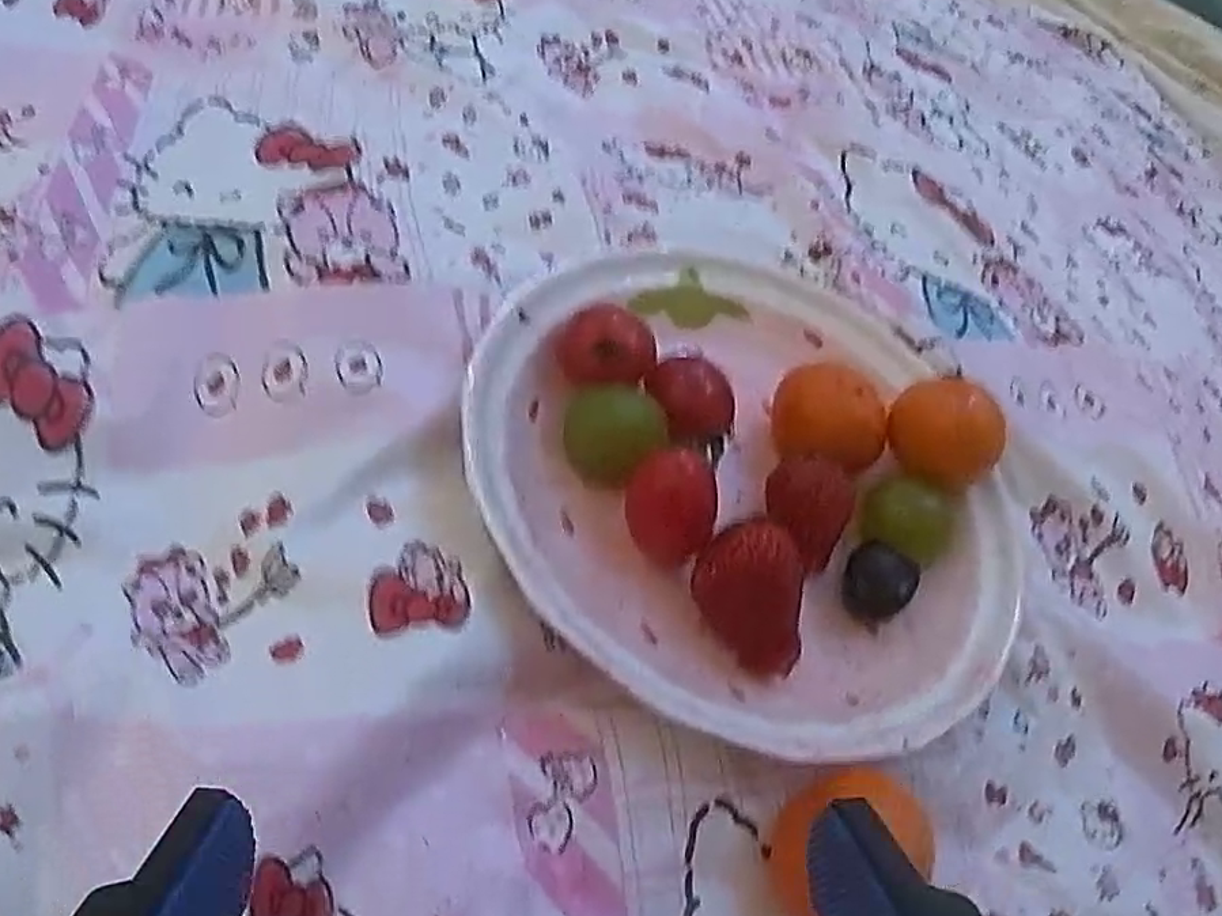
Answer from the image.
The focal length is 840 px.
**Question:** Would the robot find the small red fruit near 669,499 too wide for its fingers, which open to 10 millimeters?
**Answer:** yes

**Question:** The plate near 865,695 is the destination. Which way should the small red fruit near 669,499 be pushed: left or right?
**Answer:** right

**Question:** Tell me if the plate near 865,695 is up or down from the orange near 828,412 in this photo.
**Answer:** down

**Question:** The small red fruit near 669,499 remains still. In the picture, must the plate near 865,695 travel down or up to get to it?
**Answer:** up

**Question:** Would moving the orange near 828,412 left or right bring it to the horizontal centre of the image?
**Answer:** left

